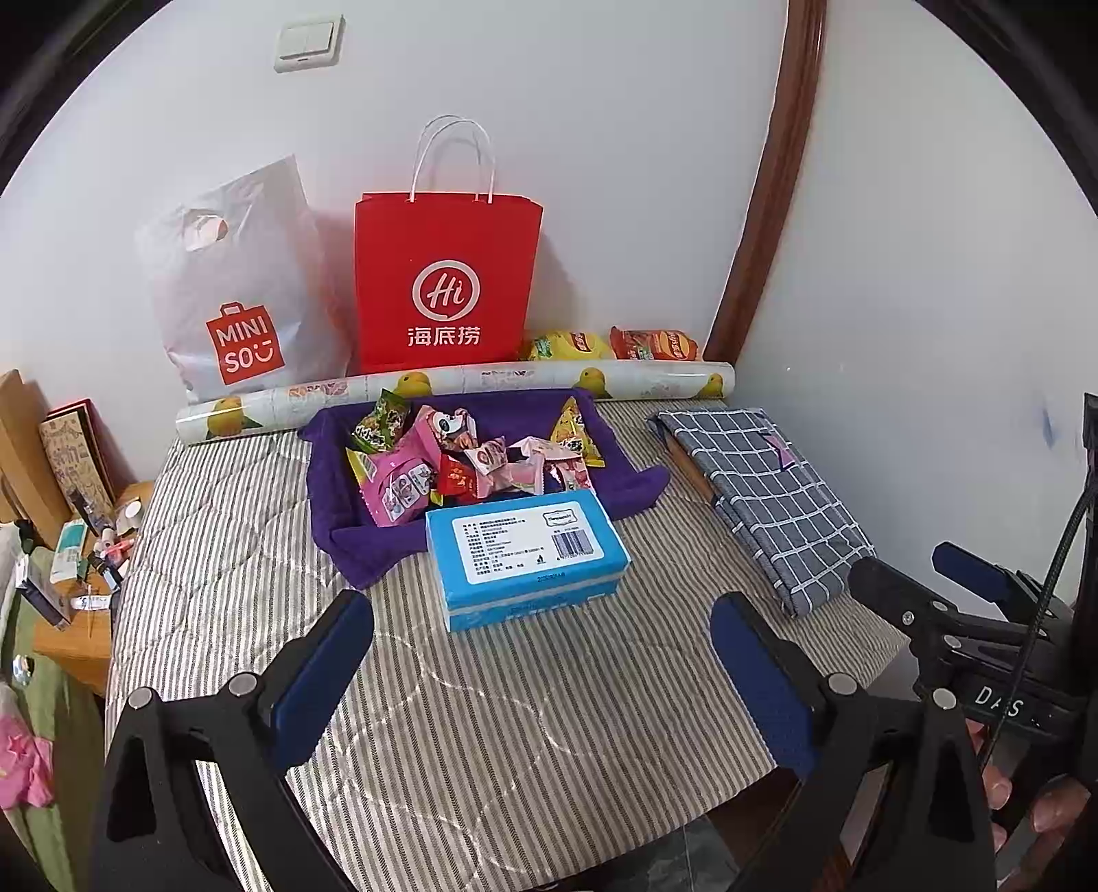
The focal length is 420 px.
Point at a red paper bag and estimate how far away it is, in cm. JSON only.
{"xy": [444, 264], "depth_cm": 44.9}
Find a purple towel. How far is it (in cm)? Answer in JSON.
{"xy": [364, 549], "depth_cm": 33.7}
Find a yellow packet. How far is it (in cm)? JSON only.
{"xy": [569, 431], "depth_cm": 48.8}
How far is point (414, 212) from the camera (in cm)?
39.4
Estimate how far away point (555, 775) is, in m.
0.250
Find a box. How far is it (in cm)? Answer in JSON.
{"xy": [508, 558], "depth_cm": 32.1}
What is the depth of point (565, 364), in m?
0.569
